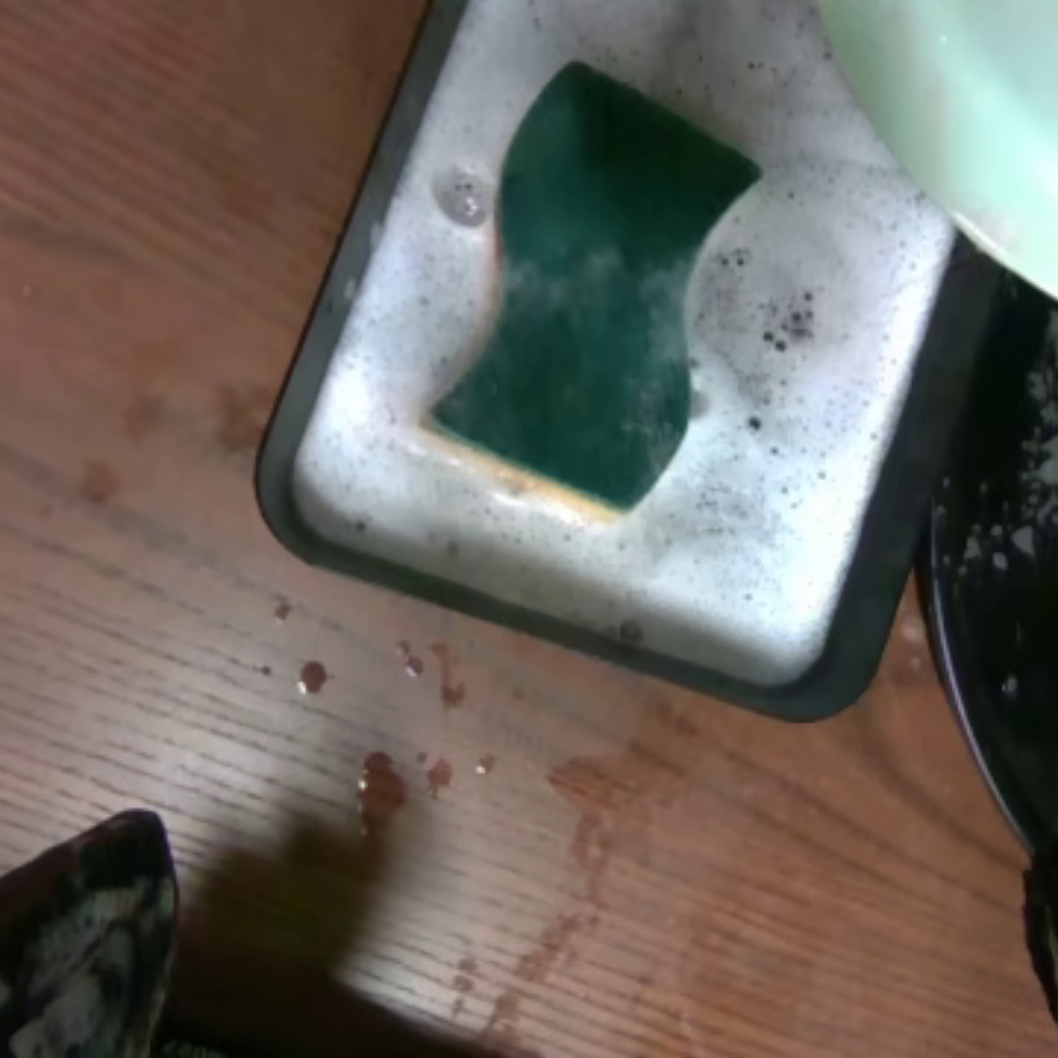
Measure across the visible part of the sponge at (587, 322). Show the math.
True size ≈ 11.3 cm
Edge pixels: (544, 474), (651, 101)
Size in the image = √((651 - 544)² + (474 - 101)²) = 388 px
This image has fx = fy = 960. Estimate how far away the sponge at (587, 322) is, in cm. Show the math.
Depth = focal length × true size / size in the image = 960 × 11.3 / 388 = 28.0 cm
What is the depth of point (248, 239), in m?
0.29
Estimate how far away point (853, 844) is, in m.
0.33
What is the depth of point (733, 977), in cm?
32.5
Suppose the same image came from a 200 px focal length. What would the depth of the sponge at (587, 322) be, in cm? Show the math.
Depth = focal length × true size / size in the image = 200 × 11.3 / 388 = 5.8 cm
